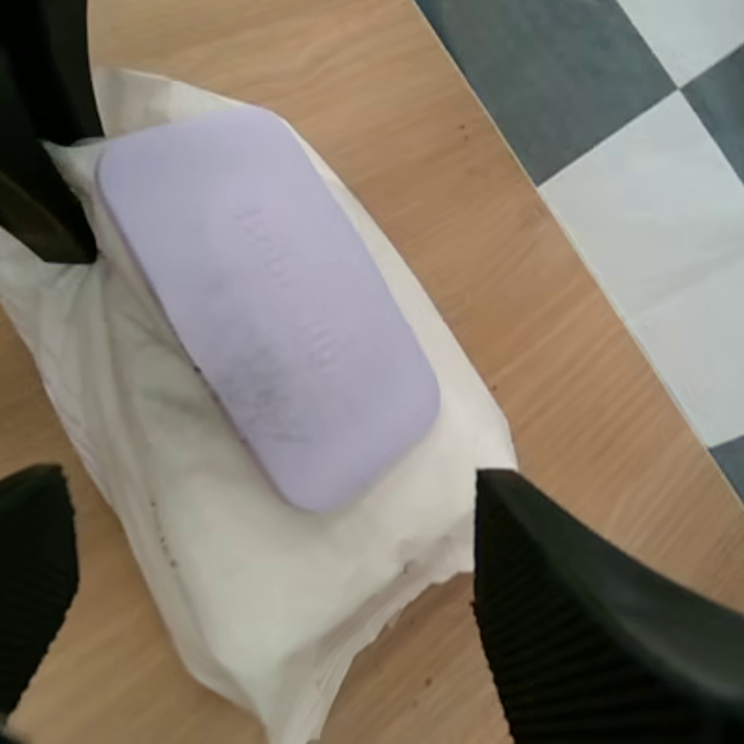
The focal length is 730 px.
With y measured downward from the top of the image, whose center has the higher y number, the pack or the purple soap bar?

the pack

After mirroring the image top-to-bottom, which would appear higher, the purple soap bar or the pack?

the pack

